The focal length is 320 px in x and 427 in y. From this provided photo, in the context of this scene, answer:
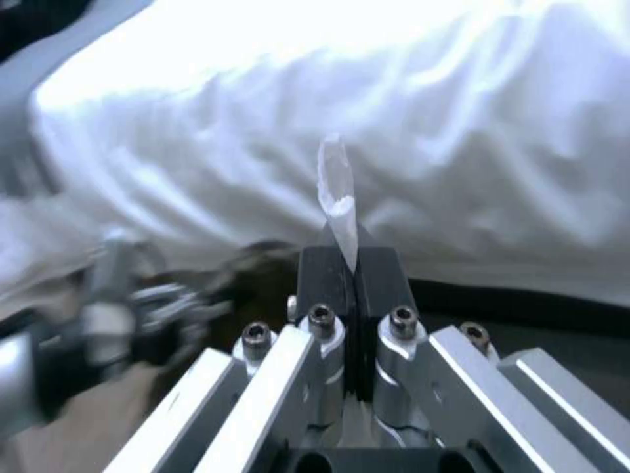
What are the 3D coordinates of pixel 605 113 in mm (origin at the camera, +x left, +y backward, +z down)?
(-222, -241, -72)

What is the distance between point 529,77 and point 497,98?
0.082ft

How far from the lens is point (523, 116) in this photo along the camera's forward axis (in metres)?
0.264

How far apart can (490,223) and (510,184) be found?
0.035 m

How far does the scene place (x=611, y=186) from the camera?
25.0 cm

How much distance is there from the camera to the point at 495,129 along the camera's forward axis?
0.902 feet

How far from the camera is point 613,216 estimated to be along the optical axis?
255 mm

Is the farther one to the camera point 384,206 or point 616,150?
point 384,206

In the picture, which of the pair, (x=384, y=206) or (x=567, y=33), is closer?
(x=567, y=33)

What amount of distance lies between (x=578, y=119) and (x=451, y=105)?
0.095m

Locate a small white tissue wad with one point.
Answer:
(338, 198)

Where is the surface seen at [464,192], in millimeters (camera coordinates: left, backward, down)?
(-142, -303, -34)

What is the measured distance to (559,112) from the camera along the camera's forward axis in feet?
0.831

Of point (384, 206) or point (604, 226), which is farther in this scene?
point (384, 206)

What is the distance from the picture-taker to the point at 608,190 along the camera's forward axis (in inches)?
9.90

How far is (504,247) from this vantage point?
1.017 ft

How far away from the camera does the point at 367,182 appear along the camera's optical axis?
352mm

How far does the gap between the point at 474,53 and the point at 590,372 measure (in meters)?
0.365
